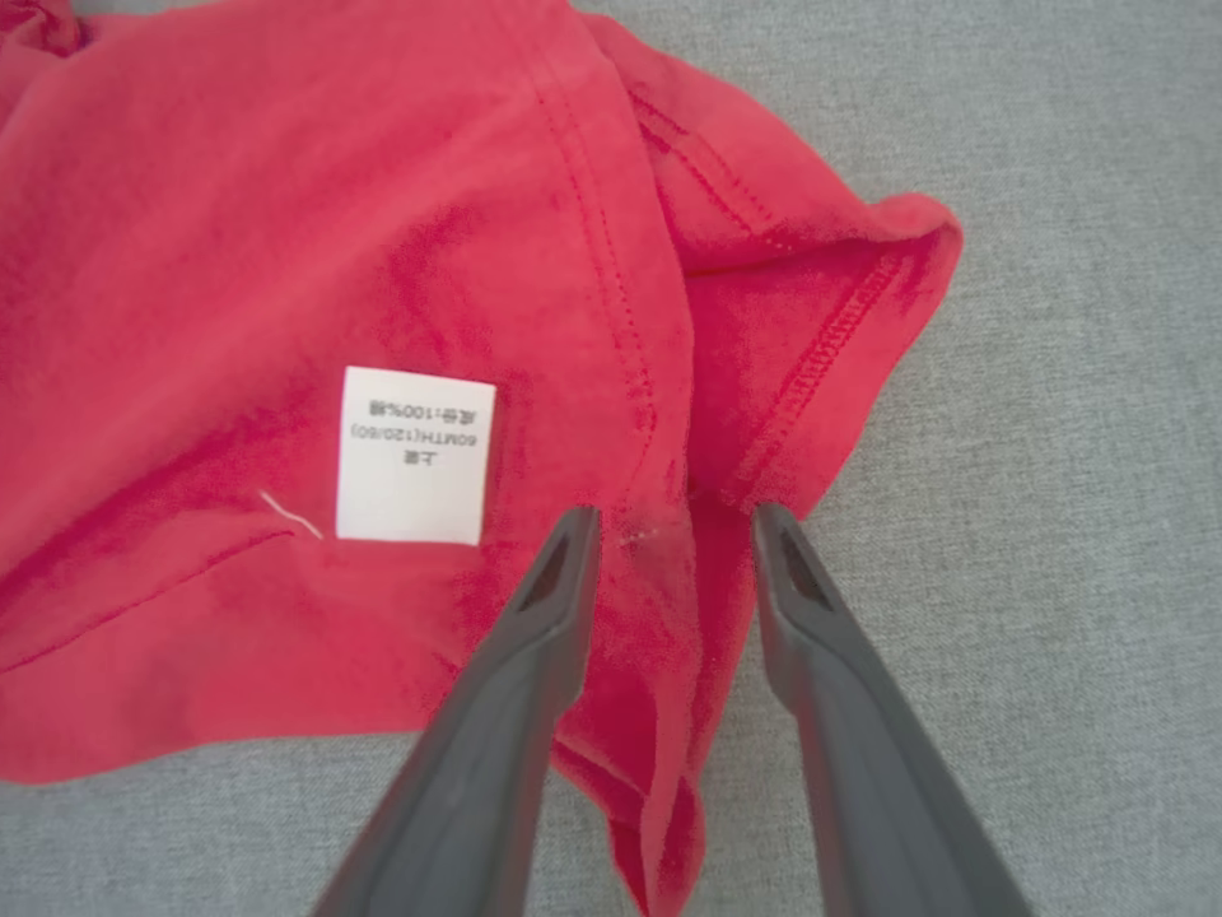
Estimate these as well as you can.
Q1. How long would a straight line from the grey cushion located at (x=1162, y=520) to the white care label located at (x=416, y=418) be? Answer in millimeters.
A1. I get 169 mm.

Q2. What's the actual width across the white care label located at (x=416, y=418)? Answer in millimeters.
A2. I'd say 28 mm.

